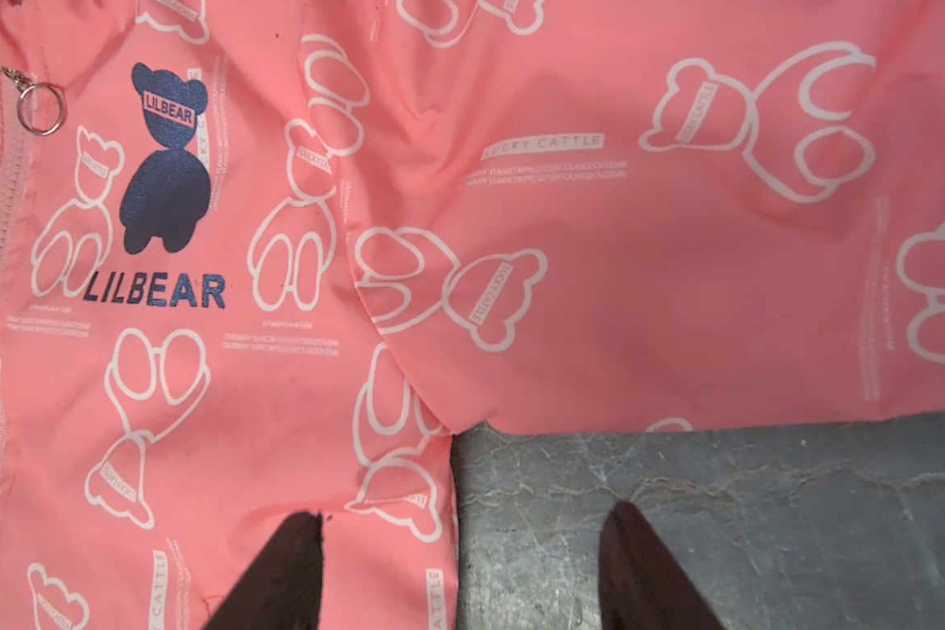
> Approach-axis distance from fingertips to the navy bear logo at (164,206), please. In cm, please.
13.7 cm.
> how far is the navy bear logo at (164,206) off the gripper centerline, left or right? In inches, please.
Left: 4.6 in.
